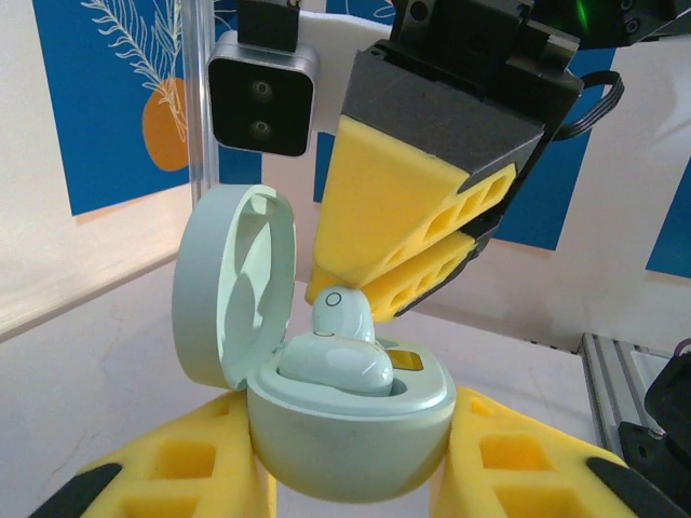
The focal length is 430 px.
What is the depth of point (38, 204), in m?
0.56
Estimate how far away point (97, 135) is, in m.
0.62
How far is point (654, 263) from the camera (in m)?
0.61
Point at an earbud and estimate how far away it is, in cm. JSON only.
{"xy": [341, 312], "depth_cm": 9.7}
